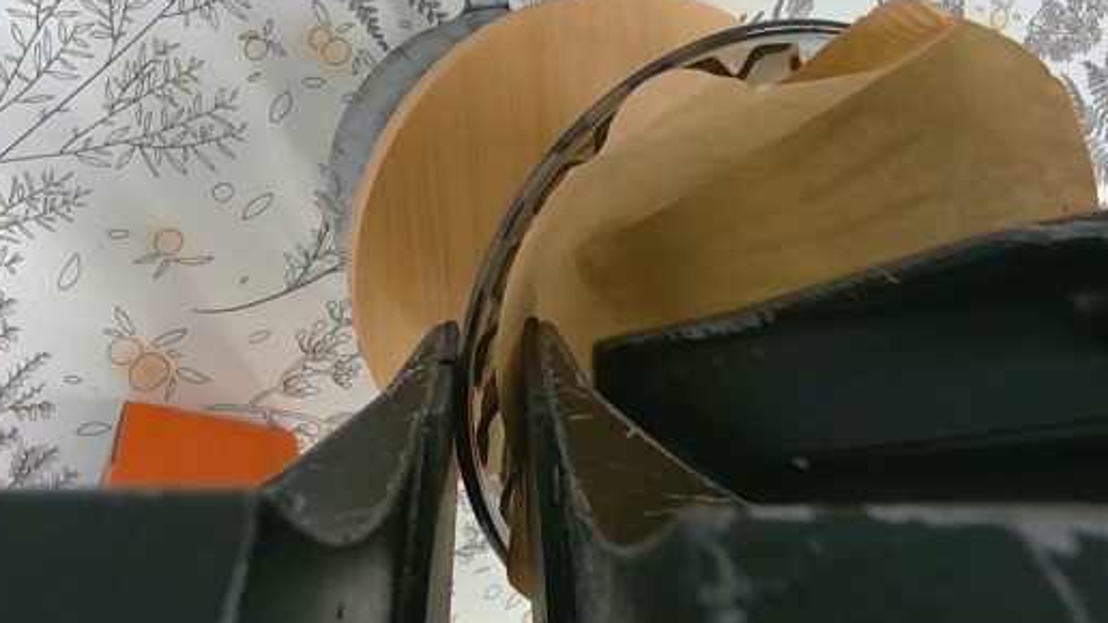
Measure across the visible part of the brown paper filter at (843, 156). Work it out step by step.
Real size ≈ 9.1 cm
Opposite edges: (508, 293), (1049, 73)
Size in the image = √((1049 − 508)² + (293 − 73)²) = 584 px
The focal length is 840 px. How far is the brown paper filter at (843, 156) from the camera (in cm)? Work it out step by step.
Distance from the camera = focal length × real size ÷ size in the image = 840 × 9.1 ÷ 584 = 13.1 cm
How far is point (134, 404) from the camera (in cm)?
26.3
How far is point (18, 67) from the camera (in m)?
0.23
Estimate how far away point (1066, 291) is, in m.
0.10
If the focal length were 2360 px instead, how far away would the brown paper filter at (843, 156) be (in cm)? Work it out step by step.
Distance from the camera = focal length × real size ÷ size in the image = 2360 × 9.1 ÷ 584 = 36.8 cm
